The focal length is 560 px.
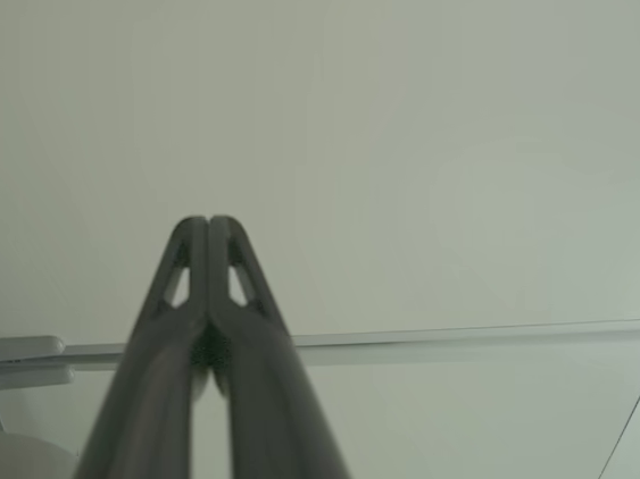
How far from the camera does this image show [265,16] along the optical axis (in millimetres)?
583

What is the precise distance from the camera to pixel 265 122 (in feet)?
2.17

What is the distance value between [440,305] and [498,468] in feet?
1.51

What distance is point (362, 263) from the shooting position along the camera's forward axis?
0.83 m

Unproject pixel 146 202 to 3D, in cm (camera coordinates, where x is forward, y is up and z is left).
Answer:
(70.8, 4.8, 22.7)

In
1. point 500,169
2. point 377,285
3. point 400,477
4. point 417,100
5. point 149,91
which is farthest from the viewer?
point 400,477

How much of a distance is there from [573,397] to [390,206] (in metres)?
0.54

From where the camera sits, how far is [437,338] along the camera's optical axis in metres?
0.94

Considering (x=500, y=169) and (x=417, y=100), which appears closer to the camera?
(x=417, y=100)

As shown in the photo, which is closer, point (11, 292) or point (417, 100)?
point (417, 100)

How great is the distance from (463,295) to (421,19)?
438mm

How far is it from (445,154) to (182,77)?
0.34 meters

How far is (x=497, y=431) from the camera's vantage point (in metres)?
1.10

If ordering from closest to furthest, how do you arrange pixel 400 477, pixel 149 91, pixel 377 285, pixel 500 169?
1. pixel 149 91
2. pixel 500 169
3. pixel 377 285
4. pixel 400 477

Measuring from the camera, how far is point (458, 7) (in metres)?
0.61

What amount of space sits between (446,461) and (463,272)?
466 mm

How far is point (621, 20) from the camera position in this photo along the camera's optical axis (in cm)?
64.9

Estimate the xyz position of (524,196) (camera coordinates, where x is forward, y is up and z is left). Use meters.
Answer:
(0.790, 0.058, -0.264)

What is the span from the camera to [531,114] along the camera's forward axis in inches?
27.86

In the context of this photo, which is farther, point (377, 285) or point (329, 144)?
point (377, 285)

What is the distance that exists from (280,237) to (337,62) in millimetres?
258

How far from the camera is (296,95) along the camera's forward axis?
0.65 meters

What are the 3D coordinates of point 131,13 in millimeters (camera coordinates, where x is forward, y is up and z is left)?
(553, 241, 198)
